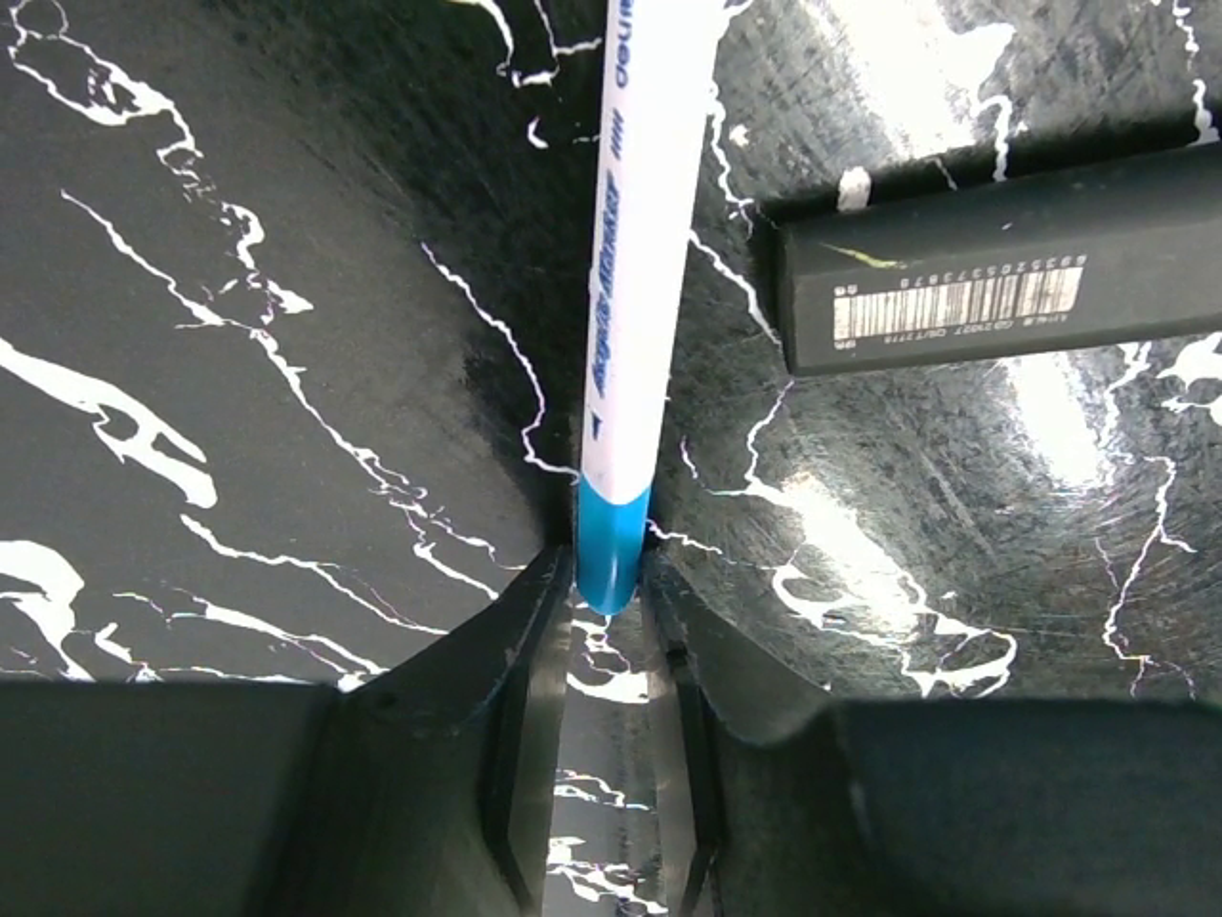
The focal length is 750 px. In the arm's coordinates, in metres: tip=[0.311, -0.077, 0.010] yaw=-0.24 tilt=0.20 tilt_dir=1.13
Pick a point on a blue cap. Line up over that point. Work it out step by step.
Blue cap: pixel (611, 543)
Spot straight below the gripper: (604, 561)
Gap right in the image ≈ 0.001 m
Gap up in the image ≈ 0.015 m
Image right, in the arm's axes = (cos(yaw), sin(yaw)) = (cos(-0.24), sin(-0.24)) = (0.971, -0.238)
Image up, in the arm's axes = (-sin(yaw), cos(yaw)) = (0.238, 0.971)
Move = gap right × image right + gap up × image up = 0.001 × (0.971, -0.238) + 0.015 × (0.238, 0.971) = (0.005, 0.014) m
New position = tip + move = (0.311, -0.077) + (0.005, 0.014) = (0.316, -0.063) m
Length of the move = √(0.005² + 0.014²) = 0.015 m
Lined up to begin with (within 0.02 m)? 0.015 < 0.02, so yes
